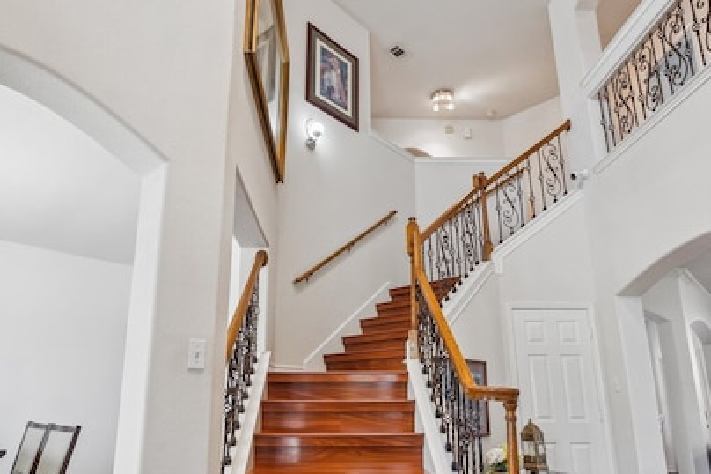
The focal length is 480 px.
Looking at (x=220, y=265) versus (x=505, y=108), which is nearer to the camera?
(x=220, y=265)

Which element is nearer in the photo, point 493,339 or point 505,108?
point 493,339

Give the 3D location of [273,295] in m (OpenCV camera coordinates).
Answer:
(-0.74, 0.53, 4.20)

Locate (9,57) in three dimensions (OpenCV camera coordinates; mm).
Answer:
(-1148, -586, 1608)

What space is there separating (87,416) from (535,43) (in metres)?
7.47

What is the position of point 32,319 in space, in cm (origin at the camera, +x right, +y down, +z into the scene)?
(-355, 92, 501)

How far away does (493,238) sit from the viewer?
6.32 metres

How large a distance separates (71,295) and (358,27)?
4894 mm

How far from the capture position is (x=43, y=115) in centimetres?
302

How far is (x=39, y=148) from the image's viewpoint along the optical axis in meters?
3.39

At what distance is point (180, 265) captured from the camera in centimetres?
201

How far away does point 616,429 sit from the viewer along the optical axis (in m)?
4.06

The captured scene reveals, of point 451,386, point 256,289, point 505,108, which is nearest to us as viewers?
point 451,386

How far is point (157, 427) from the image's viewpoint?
179 cm

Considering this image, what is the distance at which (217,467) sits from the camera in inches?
80.2

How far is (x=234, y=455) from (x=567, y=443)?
9.82 feet

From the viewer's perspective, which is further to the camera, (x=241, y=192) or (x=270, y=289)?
(x=270, y=289)

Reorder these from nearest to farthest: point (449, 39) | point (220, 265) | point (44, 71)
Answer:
point (44, 71)
point (220, 265)
point (449, 39)

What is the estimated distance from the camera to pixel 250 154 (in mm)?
3151

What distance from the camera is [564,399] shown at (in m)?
4.24

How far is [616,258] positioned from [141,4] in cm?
399

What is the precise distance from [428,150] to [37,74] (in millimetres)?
6958

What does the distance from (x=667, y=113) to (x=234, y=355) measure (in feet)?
11.4
